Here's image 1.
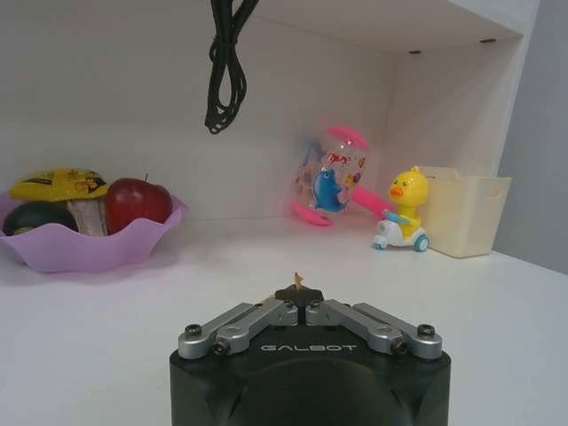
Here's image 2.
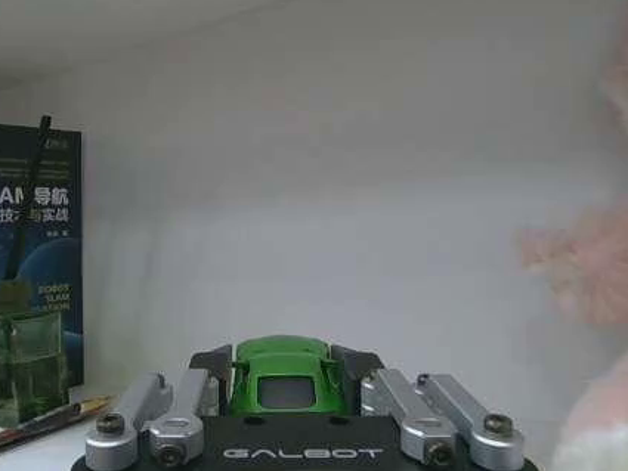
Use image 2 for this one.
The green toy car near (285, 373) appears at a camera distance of 7.9 inches.
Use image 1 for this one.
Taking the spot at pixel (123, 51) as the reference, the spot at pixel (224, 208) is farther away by 5.3 inches.
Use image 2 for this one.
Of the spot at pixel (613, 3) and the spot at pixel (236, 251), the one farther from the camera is the spot at pixel (236, 251).
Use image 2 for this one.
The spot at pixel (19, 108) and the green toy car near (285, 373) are 21.5 inches apart.
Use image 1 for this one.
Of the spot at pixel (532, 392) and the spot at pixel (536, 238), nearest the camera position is the spot at pixel (532, 392).
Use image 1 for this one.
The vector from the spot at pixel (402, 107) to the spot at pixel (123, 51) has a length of 20.1 inches.
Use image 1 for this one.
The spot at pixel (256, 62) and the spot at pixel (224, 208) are 9.6 inches apart.
